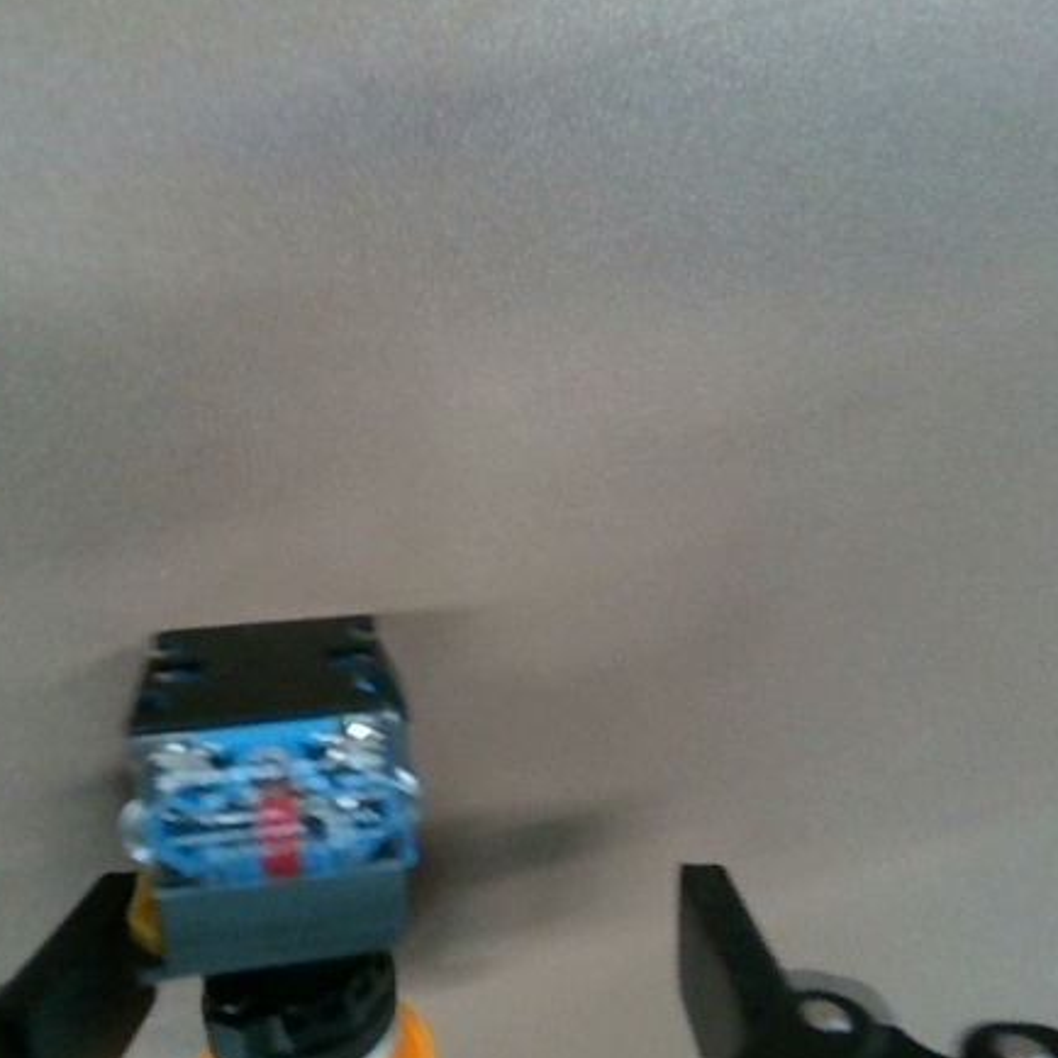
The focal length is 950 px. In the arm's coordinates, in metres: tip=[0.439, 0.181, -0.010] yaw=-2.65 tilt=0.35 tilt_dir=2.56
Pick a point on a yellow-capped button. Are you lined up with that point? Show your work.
Yellow-capped button: at (274, 832)
Where the gripper would land: (421, 894)
Offset right in the picture: about -0.020 m
Offset up in the picture: about 0.039 m
Picture right, in the arm's axes = (cos(yaw), sin(yaw)) = (cos(-2.65), sin(-2.65)) = (-0.882, -0.472)
Picture up, in the arm's axes = (-sin(yaw), cos(yaw)) = (0.472, -0.882)
Move = offset right * picture right + offset up * picture up = -0.020 * (-0.882, -0.472) + 0.039 * (0.472, -0.882) = (0.036, -0.025) m
Goal = tip + move = (0.439, 0.181) + (0.036, -0.025) = (0.475, 0.156) m
Length of the move = sqrt(0.036^2 + (-0.025)^2) = 0.044 m
Lined up (within 0.02 m)? 0.044 >= 0.02, so no
